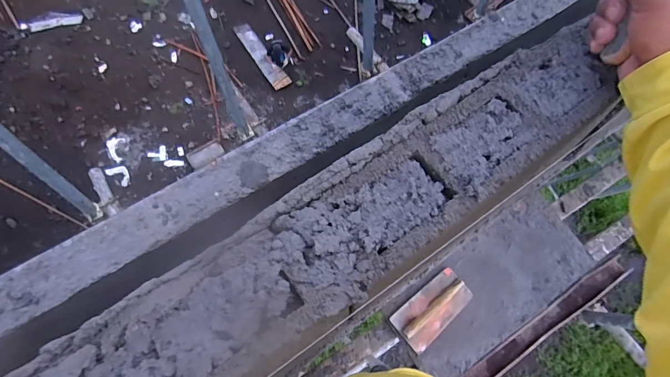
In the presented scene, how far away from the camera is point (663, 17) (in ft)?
1.089

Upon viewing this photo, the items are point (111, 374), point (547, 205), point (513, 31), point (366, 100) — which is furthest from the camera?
point (547, 205)

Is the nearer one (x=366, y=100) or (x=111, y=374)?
(x=111, y=374)

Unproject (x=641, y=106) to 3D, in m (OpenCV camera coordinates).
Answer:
(0.290, -0.077, 0.366)

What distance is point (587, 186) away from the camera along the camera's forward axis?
160.4 centimetres

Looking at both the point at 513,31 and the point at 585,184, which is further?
the point at 585,184

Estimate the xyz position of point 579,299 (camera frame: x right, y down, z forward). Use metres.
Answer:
(0.919, 0.418, 1.456)

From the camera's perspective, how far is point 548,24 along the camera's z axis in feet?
3.330

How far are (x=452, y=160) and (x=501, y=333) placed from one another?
3.965 ft

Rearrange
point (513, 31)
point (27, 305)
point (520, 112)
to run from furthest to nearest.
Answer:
point (513, 31) > point (27, 305) > point (520, 112)

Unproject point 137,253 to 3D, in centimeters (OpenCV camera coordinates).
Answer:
(-37.0, 12.2, 72.5)

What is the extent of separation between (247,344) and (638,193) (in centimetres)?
37.9

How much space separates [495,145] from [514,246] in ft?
4.029

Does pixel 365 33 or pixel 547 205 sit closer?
pixel 547 205

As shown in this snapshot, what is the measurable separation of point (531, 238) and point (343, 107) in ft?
3.380

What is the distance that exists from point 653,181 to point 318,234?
11.97 inches

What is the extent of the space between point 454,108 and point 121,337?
36.9 centimetres

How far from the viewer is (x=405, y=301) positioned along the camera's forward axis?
4.498ft

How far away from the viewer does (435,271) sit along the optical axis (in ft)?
4.641

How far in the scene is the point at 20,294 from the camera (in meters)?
0.687

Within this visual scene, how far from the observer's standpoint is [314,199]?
36.5cm

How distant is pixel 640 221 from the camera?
1.209 feet

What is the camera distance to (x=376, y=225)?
347 millimetres
